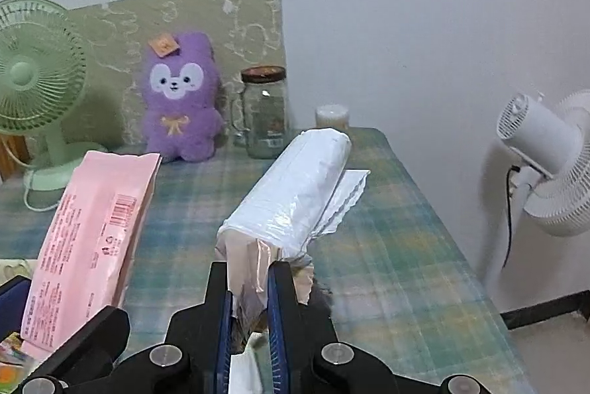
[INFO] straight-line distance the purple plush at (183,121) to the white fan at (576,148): 27.5 inches
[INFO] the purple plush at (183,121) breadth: 4.8 inches
